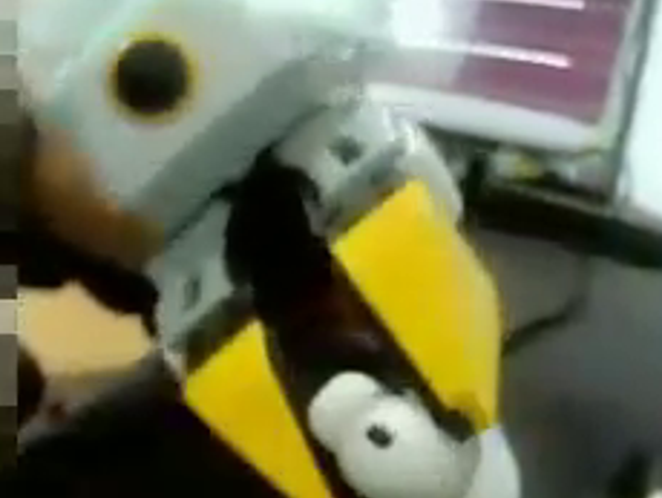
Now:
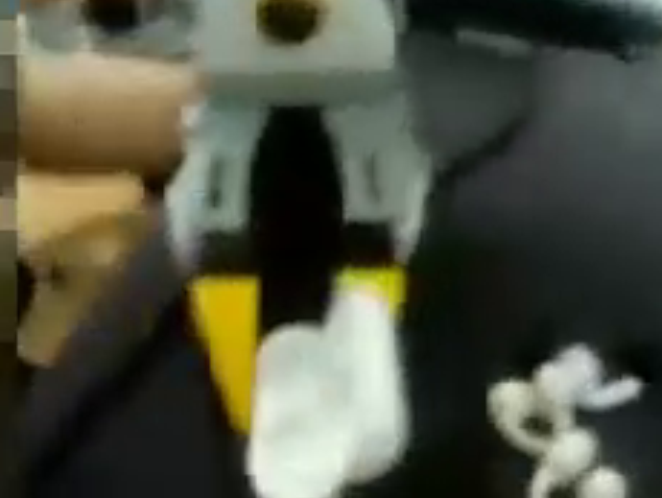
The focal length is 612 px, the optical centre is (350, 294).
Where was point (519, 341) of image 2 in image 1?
[612, 477]
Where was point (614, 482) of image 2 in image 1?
out of view
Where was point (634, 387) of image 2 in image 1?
out of view
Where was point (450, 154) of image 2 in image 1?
[519, 320]
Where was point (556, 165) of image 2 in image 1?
[623, 342]
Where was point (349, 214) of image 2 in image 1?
moved
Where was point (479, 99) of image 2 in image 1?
[541, 282]
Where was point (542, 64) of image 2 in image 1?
[597, 263]
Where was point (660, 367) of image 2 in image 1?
out of view
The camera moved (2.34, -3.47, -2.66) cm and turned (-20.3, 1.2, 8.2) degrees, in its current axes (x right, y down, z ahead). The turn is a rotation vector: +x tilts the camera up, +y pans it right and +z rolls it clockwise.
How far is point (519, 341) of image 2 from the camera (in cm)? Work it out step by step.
In image 1: (612, 477)
Lens distortion: too large to triangulate
Depth ≈ 22.0 cm
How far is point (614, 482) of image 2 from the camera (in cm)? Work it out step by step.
In image 1: out of view, so can't triangulate
Depth ≈ 15.5 cm
